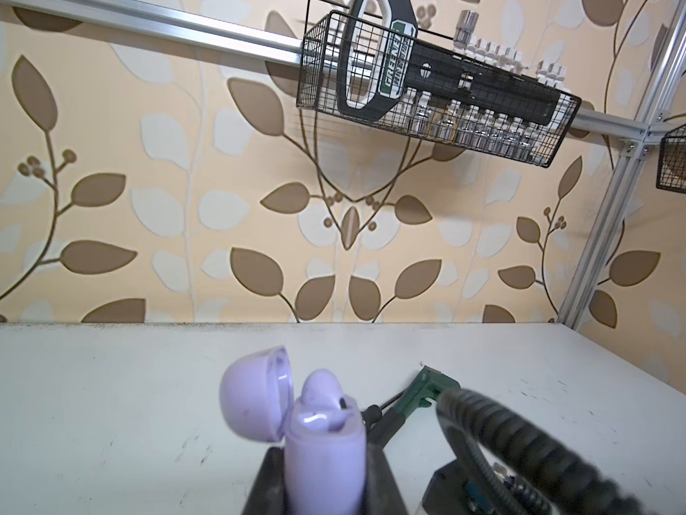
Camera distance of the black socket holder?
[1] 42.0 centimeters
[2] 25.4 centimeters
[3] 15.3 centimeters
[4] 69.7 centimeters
[1] 42.0 centimeters
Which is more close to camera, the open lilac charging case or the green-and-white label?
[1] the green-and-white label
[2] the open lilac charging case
[2] the open lilac charging case
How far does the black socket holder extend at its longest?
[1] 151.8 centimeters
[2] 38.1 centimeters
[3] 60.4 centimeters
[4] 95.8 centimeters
[2] 38.1 centimeters
